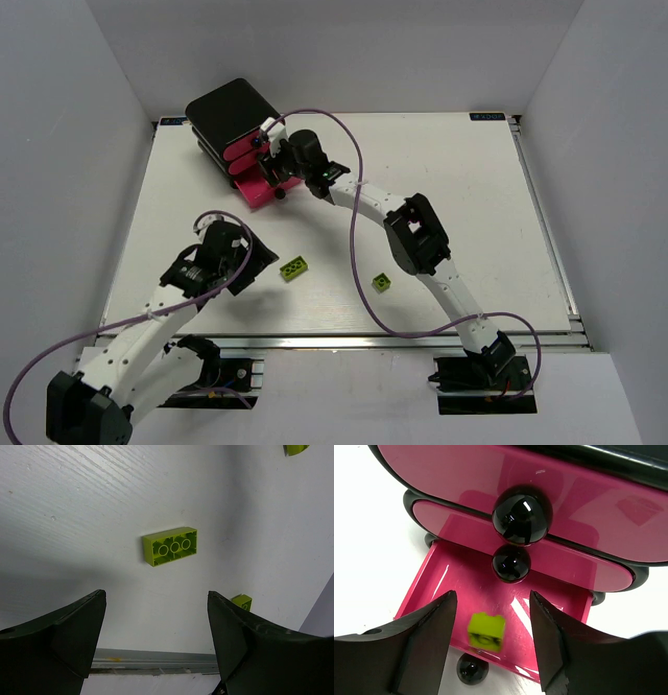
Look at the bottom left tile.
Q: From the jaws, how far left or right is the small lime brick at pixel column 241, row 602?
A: right 14.8 centimetres
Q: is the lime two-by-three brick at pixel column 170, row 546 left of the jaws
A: no
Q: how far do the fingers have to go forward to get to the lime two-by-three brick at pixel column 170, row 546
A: 9.0 centimetres
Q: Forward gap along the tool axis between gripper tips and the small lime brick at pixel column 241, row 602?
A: 11.4 centimetres
